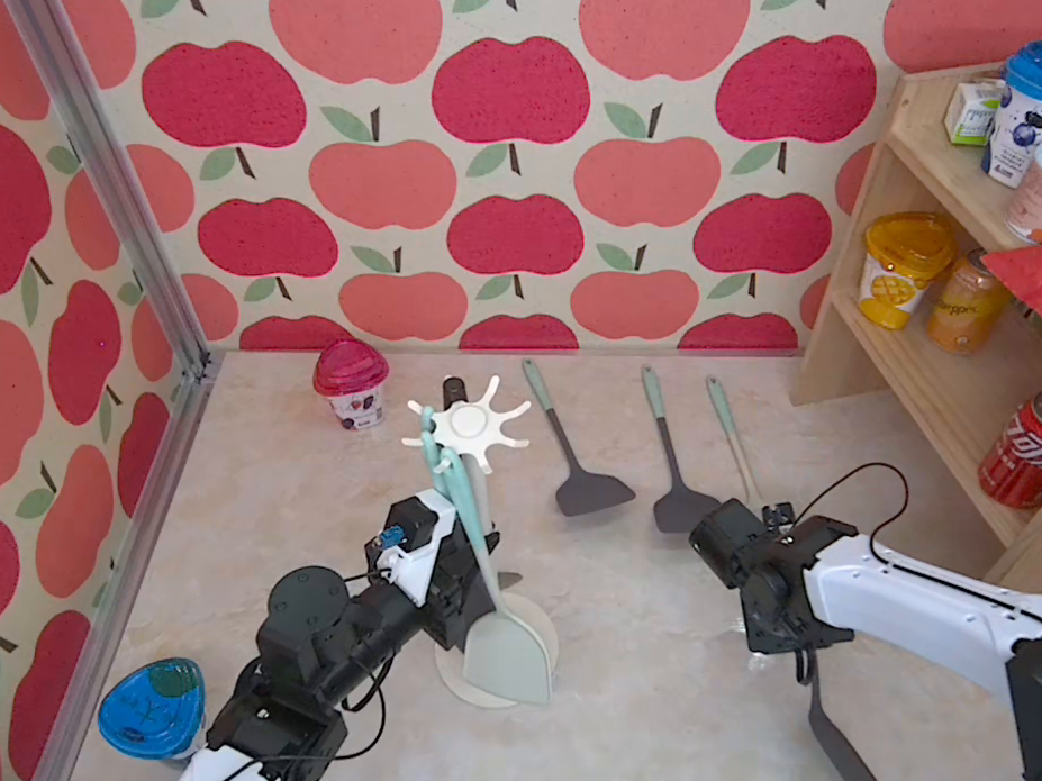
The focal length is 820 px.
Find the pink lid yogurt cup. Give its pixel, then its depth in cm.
(349, 374), 107.2 cm
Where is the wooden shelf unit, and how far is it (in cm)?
(911, 323), 96.3 cm
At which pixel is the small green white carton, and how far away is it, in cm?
(975, 103), 79.5 cm
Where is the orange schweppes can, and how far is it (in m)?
(966, 308), 0.884 m
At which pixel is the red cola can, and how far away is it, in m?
(1032, 454), 0.739 m
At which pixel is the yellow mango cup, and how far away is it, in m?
(906, 250), 0.909 m
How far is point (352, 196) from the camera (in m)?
1.068
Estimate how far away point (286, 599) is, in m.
0.592
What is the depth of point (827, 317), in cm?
103.6
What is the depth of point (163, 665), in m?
0.815
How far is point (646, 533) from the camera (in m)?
1.047
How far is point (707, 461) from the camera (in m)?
1.108
